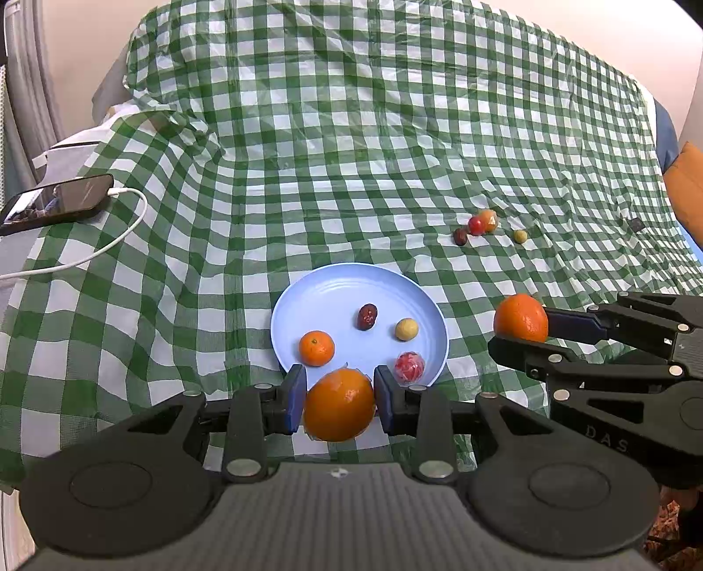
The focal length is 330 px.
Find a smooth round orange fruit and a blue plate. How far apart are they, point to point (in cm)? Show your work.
Smooth round orange fruit: at (340, 403), depth: about 13.0 cm
Blue plate: at (325, 300), depth: about 40.1 cm
Gap in the image plane: about 4.1 cm
Depth gap = 40.1 - 13.0 = 27.1 cm
Total distance = sqrt(gap in the image plane^2 + depth gap^2) = sqrt(4.1^2 + 27.1^2) = 27.4 cm
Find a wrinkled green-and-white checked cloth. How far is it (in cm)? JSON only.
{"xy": [296, 137], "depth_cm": 60.3}
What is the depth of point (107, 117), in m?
0.442
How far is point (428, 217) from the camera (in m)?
0.555
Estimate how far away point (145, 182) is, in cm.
36.2
